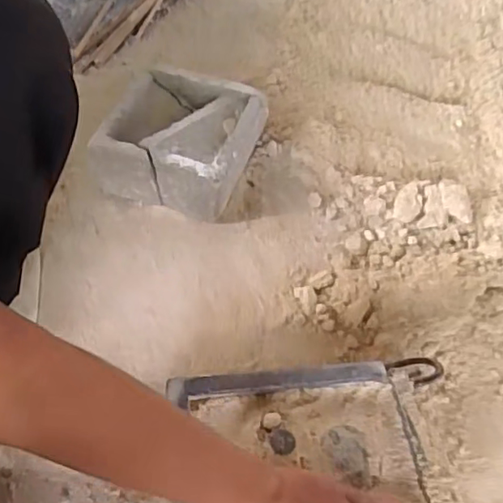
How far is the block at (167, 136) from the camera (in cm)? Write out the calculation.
Edges: (101, 123), (248, 163)
True span ≈ 22.9 cm
Span in the image = sqrt((248 - 101)^2 + (163 - 123)^2) = 152 px
Focal length ≈ 570 px
Distance = focal length * true span / span in the image = 570 * 22.9 / 152 = 85.9 cm
